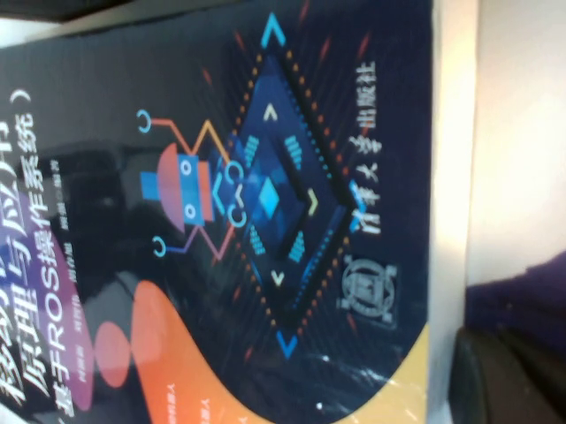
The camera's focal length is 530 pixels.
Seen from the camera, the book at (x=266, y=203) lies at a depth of 0.13 meters.
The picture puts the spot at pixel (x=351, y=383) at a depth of 0.13 meters.
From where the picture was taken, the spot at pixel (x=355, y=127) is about 0.11 meters away.
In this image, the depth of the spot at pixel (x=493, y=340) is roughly 0.11 meters.
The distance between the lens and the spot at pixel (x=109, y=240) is 0.17 meters.
